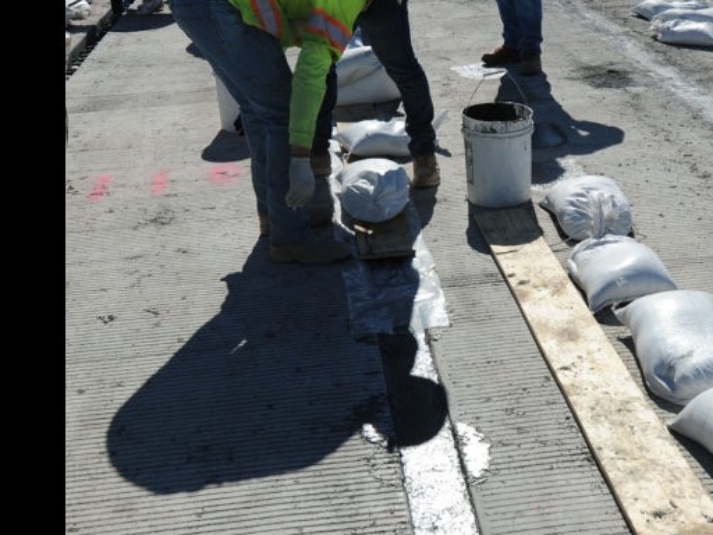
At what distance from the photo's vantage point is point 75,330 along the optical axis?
446 centimetres

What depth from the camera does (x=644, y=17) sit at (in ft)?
30.0

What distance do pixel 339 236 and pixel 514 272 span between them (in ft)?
2.75

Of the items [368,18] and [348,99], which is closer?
[368,18]

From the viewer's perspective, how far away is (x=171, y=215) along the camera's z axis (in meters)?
5.55

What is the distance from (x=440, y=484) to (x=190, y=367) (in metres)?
1.16

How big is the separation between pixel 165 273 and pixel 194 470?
1.55 meters

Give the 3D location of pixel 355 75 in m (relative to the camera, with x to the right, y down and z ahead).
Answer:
(-0.01, -1.09, 6.72)

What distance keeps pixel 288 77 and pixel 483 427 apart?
65.8 inches

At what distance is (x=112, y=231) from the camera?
5.42 metres

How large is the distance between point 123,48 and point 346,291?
5252 mm

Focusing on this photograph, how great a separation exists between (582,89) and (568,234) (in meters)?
2.56

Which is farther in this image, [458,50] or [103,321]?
[458,50]

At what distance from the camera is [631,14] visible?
931cm

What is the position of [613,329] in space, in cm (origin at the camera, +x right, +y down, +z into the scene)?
(92, 22, 416)

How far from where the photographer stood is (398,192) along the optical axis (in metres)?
4.93

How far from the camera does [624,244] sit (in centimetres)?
438

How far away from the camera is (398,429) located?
360cm

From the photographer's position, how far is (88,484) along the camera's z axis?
347 cm

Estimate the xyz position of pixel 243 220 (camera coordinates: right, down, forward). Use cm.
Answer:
(-51, -21, 540)

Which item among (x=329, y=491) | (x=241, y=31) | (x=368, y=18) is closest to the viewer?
(x=329, y=491)

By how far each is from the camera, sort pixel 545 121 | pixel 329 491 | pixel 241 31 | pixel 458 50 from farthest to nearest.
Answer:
pixel 458 50
pixel 545 121
pixel 241 31
pixel 329 491
